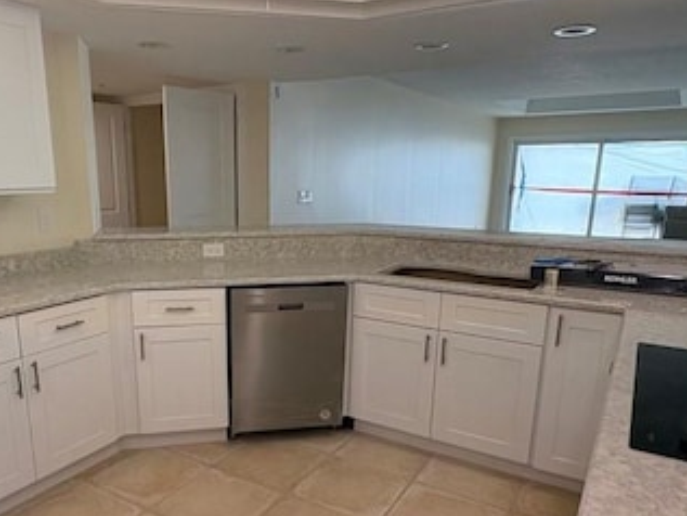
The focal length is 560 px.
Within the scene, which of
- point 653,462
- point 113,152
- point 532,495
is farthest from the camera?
point 113,152

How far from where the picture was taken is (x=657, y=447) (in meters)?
1.13

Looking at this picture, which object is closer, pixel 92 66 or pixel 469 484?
pixel 469 484

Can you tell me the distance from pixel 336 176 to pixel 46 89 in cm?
314

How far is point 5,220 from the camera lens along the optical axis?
2.62 metres

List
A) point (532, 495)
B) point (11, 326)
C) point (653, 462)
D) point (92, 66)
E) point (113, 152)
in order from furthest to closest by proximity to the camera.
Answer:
1. point (113, 152)
2. point (92, 66)
3. point (532, 495)
4. point (11, 326)
5. point (653, 462)

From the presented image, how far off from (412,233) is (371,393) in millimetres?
974

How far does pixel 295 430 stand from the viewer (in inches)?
117

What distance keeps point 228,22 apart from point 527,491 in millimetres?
2583

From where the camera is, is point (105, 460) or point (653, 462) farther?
point (105, 460)

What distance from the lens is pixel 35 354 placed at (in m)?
2.12

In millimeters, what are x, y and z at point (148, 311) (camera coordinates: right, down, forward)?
(-943, 262, 2581)

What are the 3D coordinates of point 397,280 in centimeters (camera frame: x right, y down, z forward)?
(24, 13, 279)

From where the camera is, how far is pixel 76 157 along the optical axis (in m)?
2.98

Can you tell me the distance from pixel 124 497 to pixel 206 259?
1390 millimetres

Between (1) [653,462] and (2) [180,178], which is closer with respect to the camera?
(1) [653,462]

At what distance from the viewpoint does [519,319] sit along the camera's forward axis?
2.56m

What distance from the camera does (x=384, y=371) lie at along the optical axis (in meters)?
2.86

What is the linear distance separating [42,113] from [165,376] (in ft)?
4.42

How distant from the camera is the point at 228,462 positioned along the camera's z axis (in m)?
2.61

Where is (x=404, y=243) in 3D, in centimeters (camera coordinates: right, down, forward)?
(32, -6, 334)

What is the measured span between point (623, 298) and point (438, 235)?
102 centimetres

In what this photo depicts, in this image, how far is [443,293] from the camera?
2696mm
